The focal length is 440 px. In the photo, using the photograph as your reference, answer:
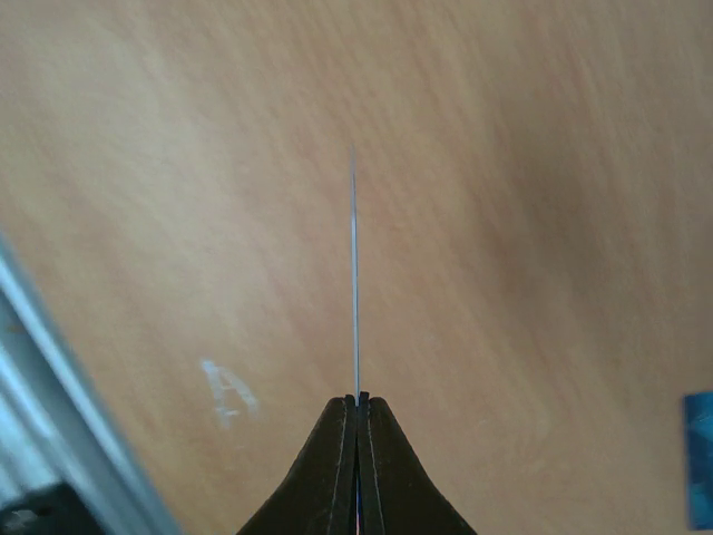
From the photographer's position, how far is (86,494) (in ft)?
0.90

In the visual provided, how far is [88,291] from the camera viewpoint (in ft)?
0.80

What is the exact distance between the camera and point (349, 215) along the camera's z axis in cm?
22.0

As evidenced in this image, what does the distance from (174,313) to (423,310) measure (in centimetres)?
13.6

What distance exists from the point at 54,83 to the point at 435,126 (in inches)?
7.54

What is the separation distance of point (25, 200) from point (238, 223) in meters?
0.12

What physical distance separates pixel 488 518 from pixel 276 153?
0.24 meters

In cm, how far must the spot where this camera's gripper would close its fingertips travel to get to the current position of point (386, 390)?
15.0

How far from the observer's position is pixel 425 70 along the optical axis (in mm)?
201

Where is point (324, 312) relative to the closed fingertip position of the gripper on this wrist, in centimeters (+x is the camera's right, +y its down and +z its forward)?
(-1.6, -0.8, 13.8)

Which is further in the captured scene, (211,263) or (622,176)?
(211,263)

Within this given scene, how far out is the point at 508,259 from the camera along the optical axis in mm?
218

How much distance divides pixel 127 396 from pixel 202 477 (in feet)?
0.22

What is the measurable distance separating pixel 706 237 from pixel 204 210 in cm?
24.7

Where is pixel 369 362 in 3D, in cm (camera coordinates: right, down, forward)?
(0.9, 5.3, 23.7)

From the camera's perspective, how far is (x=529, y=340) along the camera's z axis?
0.23 meters

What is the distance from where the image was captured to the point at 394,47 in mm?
200

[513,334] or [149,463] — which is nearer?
[513,334]

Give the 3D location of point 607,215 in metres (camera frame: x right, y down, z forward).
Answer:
(0.122, -0.023, 0.208)

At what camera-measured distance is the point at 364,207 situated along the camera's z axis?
8.61 inches

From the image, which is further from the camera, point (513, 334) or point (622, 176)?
point (513, 334)

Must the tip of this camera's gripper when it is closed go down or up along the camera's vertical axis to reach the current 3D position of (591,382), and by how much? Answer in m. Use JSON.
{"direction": "down", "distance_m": 0.028}

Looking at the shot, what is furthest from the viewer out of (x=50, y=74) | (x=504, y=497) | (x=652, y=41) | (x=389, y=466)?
(x=504, y=497)

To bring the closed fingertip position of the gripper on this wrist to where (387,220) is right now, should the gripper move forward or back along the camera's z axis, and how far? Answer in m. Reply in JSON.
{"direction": "forward", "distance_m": 0.124}

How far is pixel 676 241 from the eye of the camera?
0.21 metres

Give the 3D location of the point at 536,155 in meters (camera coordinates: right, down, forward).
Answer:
(0.086, -0.051, 0.205)

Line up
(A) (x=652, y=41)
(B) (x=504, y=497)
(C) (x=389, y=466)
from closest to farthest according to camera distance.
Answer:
(C) (x=389, y=466)
(A) (x=652, y=41)
(B) (x=504, y=497)
